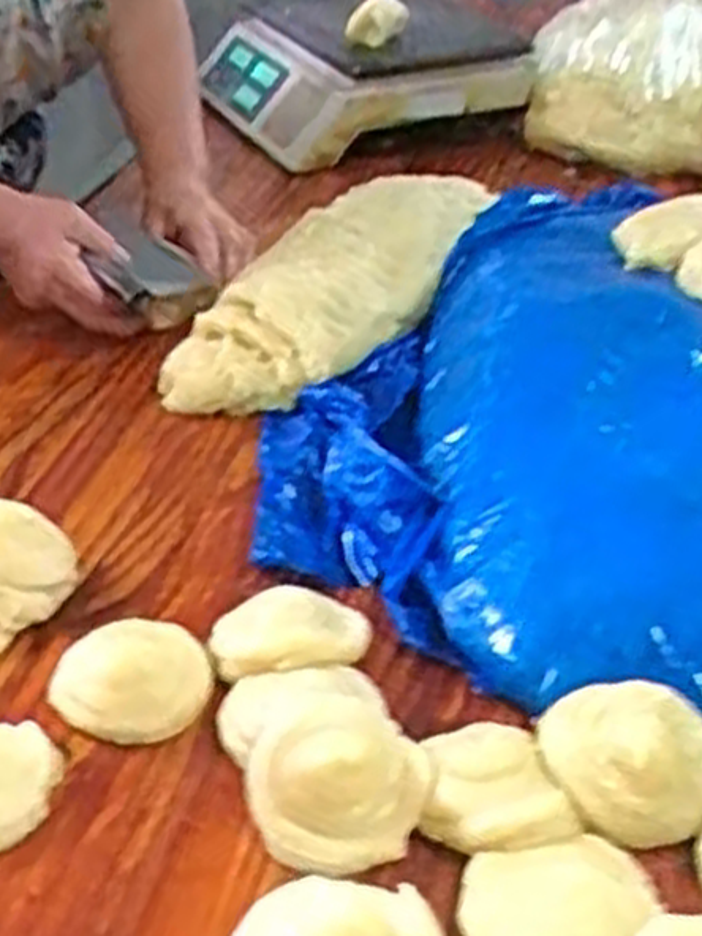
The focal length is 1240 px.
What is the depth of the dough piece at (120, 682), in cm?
65.5
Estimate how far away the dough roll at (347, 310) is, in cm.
98.6
